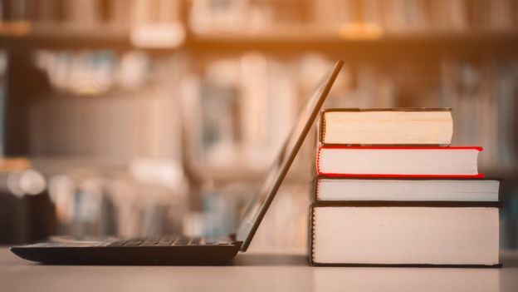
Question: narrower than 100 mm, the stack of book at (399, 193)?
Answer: no

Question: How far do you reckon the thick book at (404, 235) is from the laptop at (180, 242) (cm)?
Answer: 23.2

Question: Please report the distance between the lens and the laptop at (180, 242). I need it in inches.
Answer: 34.3

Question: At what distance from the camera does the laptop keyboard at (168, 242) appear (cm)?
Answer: 87.0

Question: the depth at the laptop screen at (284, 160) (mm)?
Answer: 890

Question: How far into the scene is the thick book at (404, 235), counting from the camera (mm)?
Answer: 823

